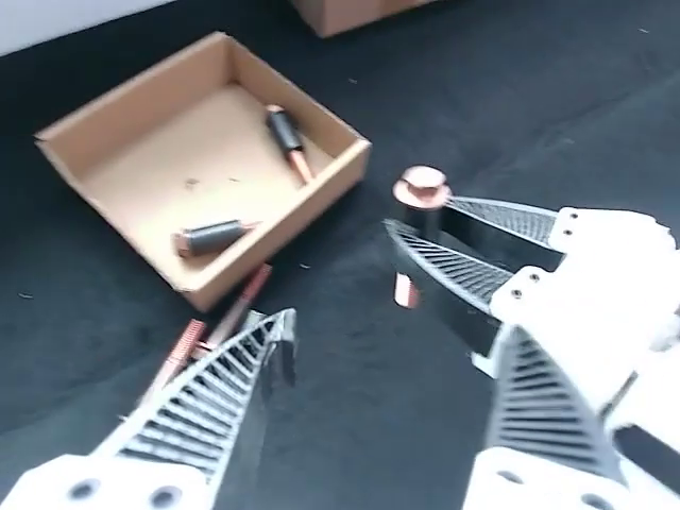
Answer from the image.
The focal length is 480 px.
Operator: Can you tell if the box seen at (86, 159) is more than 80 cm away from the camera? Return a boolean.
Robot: false
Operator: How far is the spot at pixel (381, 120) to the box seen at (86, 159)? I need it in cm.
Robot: about 21.9 cm
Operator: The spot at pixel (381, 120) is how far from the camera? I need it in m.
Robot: about 0.387 m
